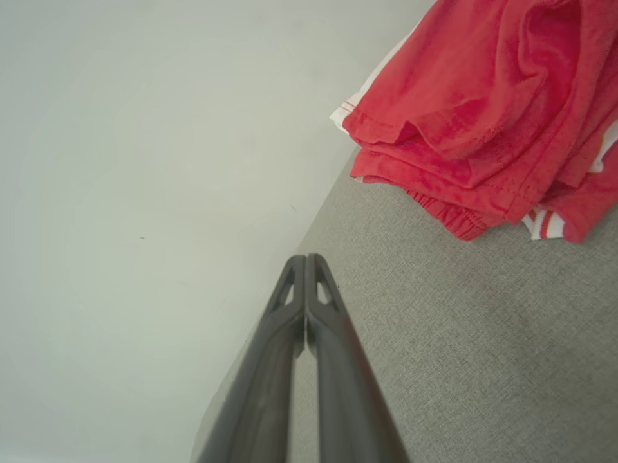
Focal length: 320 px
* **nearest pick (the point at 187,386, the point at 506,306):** the point at 506,306
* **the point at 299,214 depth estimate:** 65.6 centimetres
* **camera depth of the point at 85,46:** 52.2 centimetres
